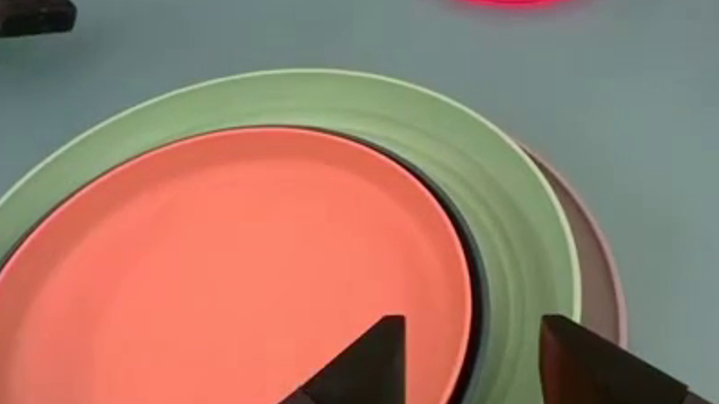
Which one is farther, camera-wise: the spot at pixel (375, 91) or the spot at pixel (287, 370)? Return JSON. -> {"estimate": "spot at pixel (375, 91)"}
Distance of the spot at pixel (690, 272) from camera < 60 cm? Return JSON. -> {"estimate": true}
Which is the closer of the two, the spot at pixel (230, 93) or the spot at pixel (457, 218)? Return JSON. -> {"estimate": "spot at pixel (457, 218)"}
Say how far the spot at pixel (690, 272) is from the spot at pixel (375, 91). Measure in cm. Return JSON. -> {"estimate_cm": 17.9}
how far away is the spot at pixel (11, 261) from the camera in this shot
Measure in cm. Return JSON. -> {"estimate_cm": 24.1}
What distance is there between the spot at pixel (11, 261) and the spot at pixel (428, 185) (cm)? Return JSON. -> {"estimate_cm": 16.9}
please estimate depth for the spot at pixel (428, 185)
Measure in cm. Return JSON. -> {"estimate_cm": 25.4}
